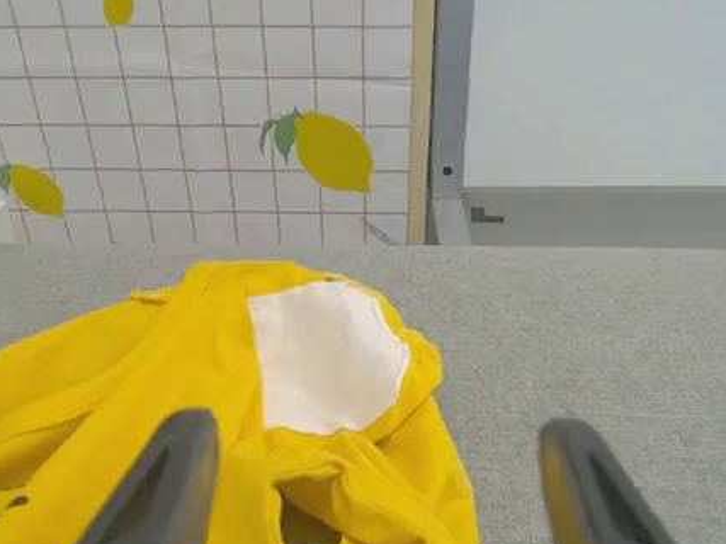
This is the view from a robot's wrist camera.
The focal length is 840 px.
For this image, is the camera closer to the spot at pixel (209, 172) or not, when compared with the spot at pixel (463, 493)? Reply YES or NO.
NO
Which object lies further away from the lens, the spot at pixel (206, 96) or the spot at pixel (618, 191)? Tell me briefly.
The spot at pixel (618, 191), I'd say.
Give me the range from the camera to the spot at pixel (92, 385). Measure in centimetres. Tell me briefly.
Around 28.6 centimeters.
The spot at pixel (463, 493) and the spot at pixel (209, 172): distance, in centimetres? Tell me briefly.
I'd say 73.7 centimeters.
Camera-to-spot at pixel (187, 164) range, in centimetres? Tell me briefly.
Somewhere near 93.4 centimeters.
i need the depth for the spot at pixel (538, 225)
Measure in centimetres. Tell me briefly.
It's roughly 118.7 centimeters from the lens.
